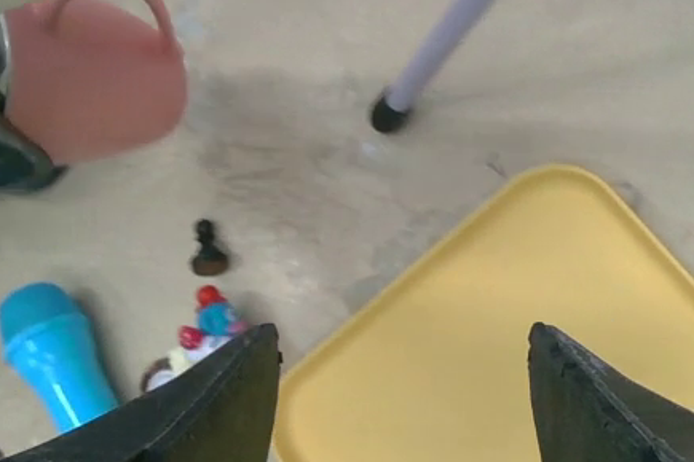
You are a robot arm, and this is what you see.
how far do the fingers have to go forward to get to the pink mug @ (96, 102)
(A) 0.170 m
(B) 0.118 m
(A) 0.170 m
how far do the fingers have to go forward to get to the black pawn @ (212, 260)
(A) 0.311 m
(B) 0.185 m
(B) 0.185 m
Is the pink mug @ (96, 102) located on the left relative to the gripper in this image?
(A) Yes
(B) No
(A) Yes
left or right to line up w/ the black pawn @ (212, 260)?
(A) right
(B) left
(B) left
